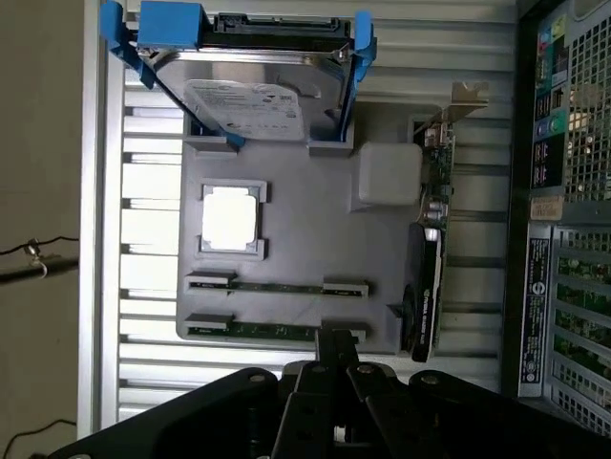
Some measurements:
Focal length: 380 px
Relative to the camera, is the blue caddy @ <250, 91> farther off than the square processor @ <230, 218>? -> Nope.
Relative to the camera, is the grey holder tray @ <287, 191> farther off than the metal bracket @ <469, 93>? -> Yep.
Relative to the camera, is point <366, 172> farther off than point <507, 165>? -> Nope.
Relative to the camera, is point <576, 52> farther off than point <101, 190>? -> Nope.
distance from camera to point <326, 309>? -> 32cm.
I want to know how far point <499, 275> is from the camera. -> 32cm.
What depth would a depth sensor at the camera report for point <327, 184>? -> 31cm.
